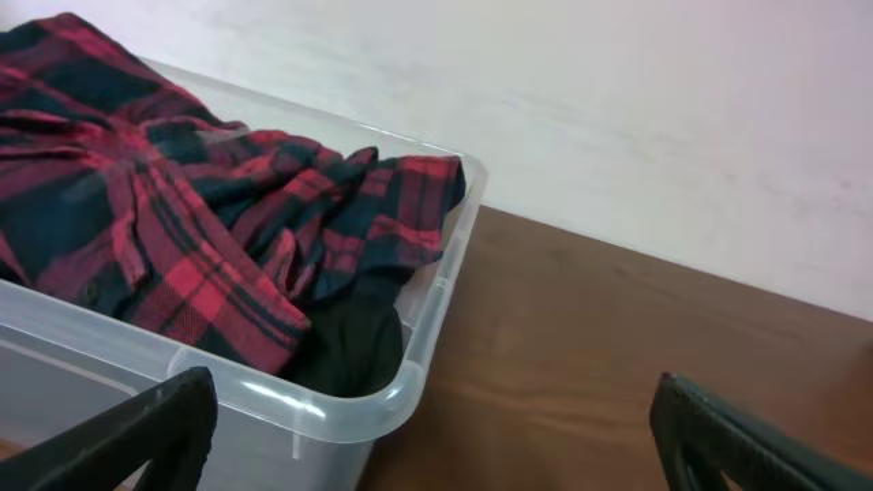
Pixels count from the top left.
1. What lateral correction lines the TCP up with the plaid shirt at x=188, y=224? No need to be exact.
Left 114 millimetres
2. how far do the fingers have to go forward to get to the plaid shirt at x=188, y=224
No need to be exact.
117 millimetres
